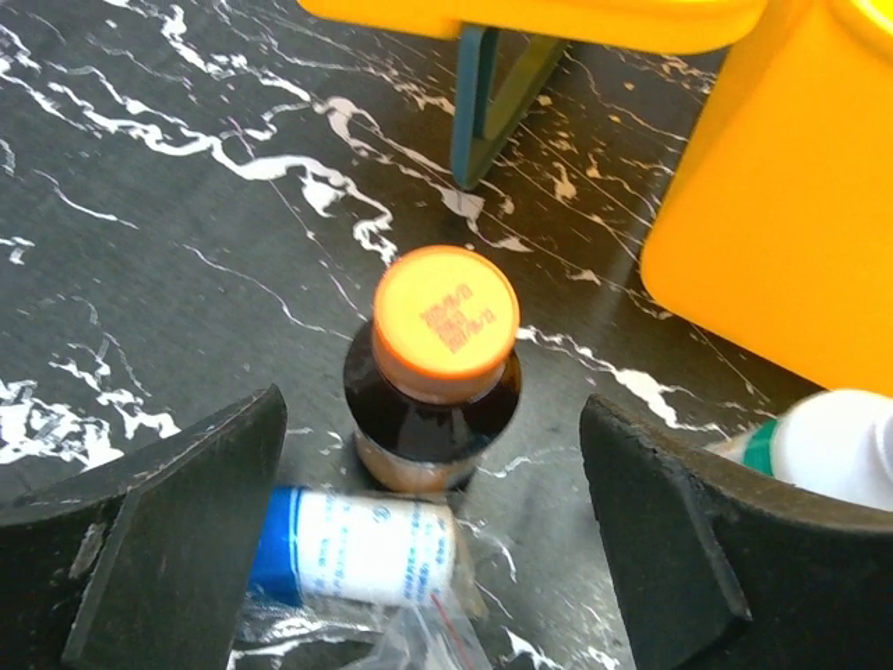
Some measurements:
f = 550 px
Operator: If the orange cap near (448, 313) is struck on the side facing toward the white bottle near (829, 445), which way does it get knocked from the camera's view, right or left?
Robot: left
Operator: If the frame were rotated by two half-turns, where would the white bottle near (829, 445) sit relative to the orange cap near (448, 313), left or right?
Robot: right
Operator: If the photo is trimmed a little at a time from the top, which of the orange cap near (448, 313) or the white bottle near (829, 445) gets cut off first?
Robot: the orange cap
